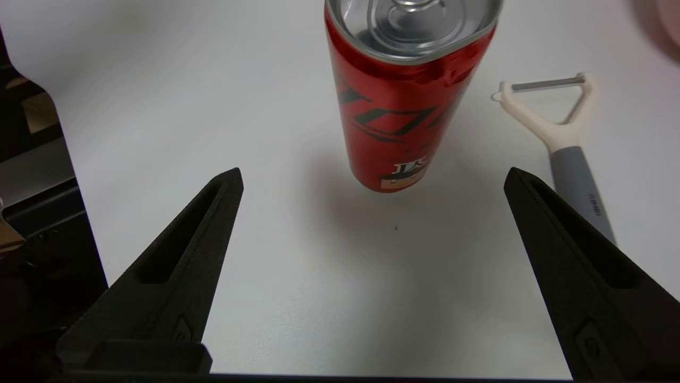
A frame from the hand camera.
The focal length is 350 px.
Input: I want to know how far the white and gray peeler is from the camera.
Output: The white and gray peeler sits about 0.224 meters away.
